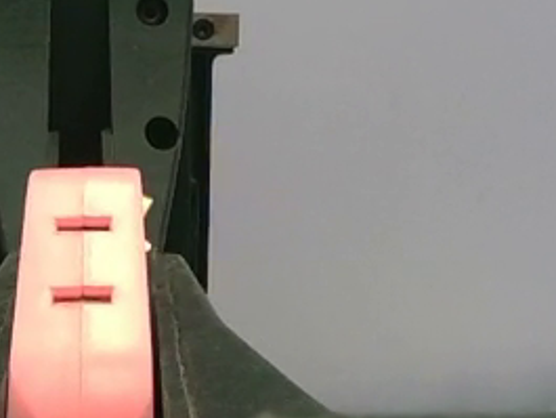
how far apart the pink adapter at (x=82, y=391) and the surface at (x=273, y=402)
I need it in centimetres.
~2.2 centimetres
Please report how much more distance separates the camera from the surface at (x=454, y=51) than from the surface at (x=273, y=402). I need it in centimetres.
~69.2 centimetres
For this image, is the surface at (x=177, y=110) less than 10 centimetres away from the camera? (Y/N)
N
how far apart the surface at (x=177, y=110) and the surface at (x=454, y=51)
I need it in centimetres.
~62.3 centimetres
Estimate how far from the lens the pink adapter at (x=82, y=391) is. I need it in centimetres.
~8.9 centimetres
